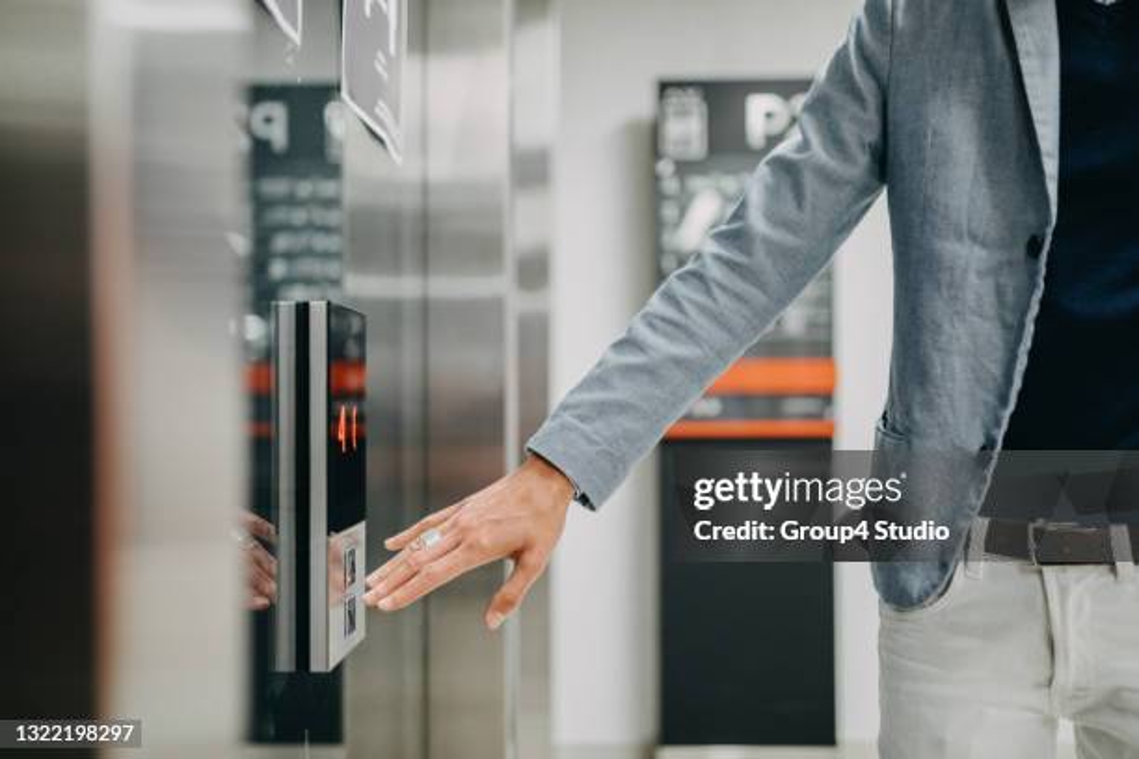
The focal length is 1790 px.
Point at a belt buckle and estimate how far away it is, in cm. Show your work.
Pixel: (1046, 529)
Edges: (1028, 547), (1087, 525)
Size in pixels = √((1087 - 1028)² + (547 - 525)²) = 63 px
Physical size ≈ 5.4 cm
Distance = focal length · physical size / size in pixels = 1790 · 5.4 / 63 = 153.4 cm
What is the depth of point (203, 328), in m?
0.999
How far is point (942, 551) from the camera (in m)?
1.531
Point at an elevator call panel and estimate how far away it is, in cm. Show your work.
Pixel: (317, 484)
Edges: (317, 670), (321, 302)
Size in pixels = √((321 - 317)² + (670 - 302)²) = 368 px
Physical size ≈ 26.2 cm
Distance = focal length · physical size / size in pixels = 1790 · 26.2 / 368 = 127.4 cm
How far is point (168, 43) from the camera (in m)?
0.975
